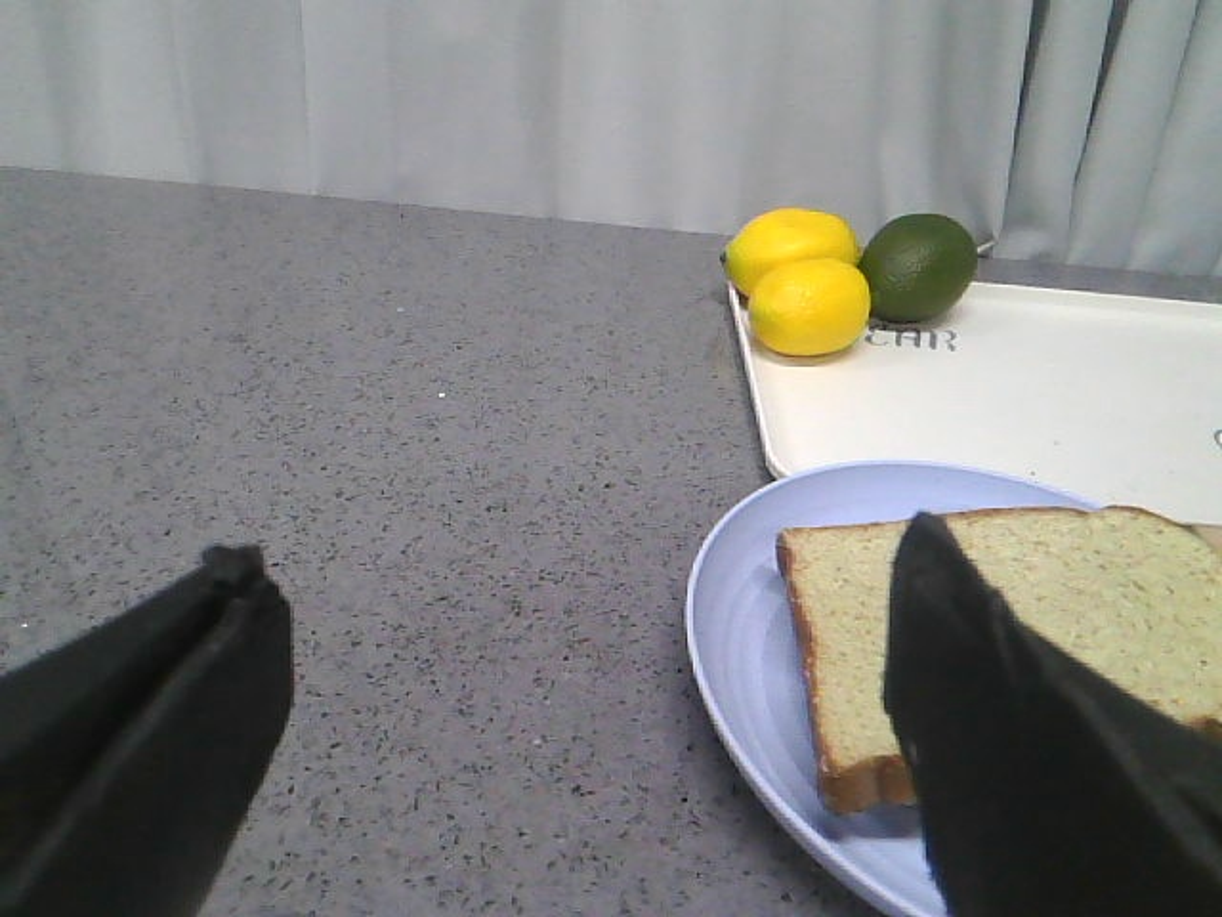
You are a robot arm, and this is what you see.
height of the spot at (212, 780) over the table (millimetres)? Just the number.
179
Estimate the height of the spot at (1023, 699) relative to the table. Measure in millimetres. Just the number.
193
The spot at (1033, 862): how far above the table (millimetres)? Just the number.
183
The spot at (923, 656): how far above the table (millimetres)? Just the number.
183
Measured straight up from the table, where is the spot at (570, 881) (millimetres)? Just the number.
0
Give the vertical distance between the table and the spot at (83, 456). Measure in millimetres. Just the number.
0
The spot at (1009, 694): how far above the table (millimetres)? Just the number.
192
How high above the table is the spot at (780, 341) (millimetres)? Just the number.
19
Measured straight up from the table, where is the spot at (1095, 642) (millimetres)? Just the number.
60
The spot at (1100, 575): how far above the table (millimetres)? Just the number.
61
